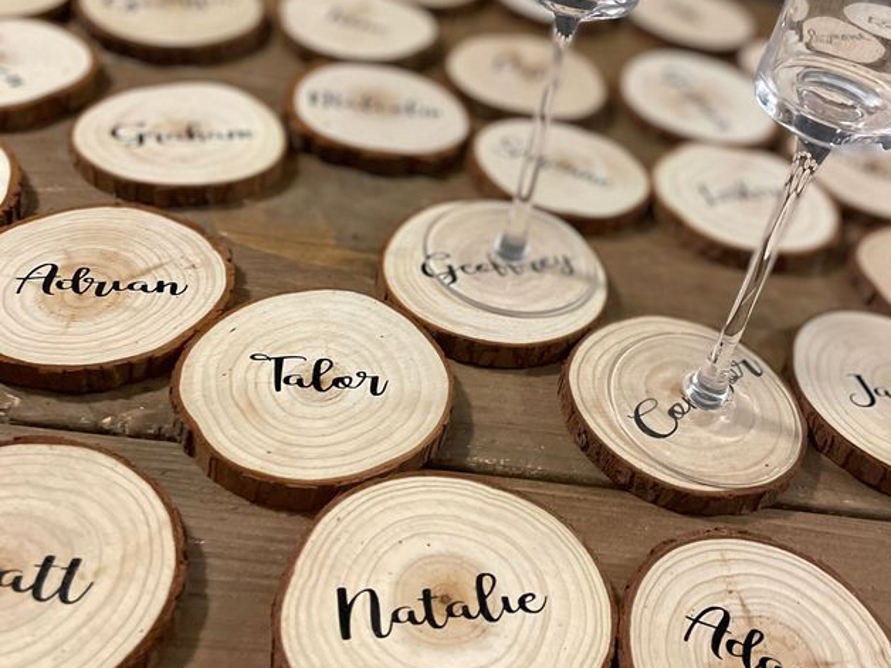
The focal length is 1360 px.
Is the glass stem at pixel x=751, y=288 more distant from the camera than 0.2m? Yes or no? Yes
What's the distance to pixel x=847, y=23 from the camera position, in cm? Approximately 35.7cm.
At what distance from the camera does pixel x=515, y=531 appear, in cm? About 34.5cm from the camera.
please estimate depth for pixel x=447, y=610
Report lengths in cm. Somewhere near 32.5cm.
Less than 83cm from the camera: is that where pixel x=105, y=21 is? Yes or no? Yes
